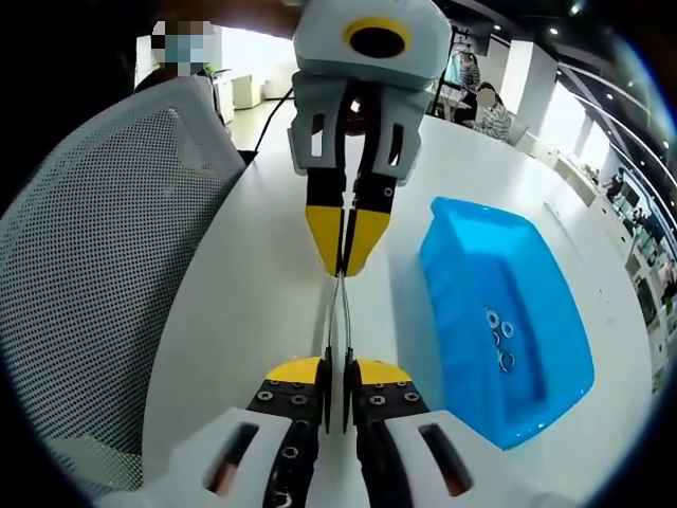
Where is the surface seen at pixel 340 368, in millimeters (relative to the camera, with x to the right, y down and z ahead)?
(-1, 65, 121)

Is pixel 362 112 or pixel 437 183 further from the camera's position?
pixel 437 183

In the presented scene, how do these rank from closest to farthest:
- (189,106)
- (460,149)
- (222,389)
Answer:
1. (222,389)
2. (189,106)
3. (460,149)

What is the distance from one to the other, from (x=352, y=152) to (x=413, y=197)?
12.6 cm

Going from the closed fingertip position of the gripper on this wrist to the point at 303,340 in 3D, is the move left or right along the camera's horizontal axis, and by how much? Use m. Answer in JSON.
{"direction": "left", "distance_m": 0.027}

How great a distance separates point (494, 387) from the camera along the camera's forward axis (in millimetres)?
70

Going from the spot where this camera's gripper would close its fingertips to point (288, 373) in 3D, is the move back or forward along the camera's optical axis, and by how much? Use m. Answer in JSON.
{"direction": "back", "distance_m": 0.038}

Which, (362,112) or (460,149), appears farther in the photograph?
(460,149)

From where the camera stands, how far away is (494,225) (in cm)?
16.4

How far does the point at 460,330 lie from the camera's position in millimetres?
109

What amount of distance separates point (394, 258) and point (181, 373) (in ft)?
0.592

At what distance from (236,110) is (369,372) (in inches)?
176.52

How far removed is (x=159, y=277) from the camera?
0.150m

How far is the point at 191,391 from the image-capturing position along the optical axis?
0.096 meters

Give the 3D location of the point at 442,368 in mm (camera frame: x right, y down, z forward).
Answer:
(65, 71, 120)

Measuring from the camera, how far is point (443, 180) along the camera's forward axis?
28.6cm

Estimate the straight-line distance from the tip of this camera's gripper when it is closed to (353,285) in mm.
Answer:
55

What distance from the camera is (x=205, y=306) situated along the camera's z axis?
13.5 cm

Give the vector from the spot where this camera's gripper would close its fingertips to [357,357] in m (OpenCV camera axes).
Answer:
(0.006, -0.002, 0.001)

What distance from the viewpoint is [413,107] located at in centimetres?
10.6

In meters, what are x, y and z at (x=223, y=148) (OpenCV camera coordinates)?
(-0.147, -0.138, 0.228)

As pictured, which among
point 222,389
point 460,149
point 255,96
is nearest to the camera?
point 222,389

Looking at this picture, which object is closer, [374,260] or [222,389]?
[222,389]

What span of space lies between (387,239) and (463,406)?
0.479 feet

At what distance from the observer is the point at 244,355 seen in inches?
4.68

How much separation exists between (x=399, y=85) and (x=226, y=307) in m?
0.179

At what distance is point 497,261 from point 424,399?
15.3cm
